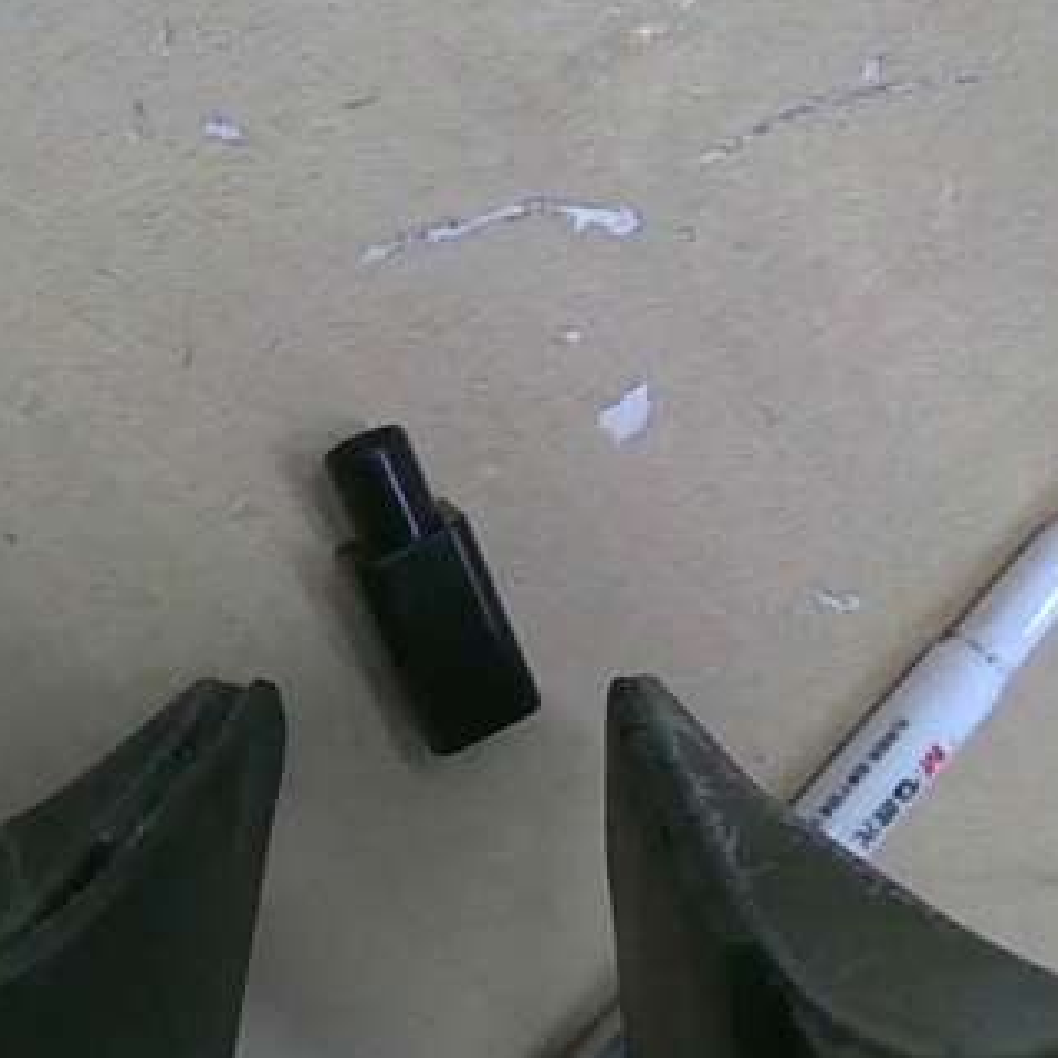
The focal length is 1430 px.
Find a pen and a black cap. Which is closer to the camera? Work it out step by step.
Pen: at (923, 721), depth ≈ 17.0 cm
Black cap: at (412, 555), depth ≈ 14.7 cm
Compare the depths: 14.7 < 17.0
Closer: black cap
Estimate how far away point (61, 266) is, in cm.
14.1
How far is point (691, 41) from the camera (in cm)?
15.6
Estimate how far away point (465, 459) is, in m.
0.156
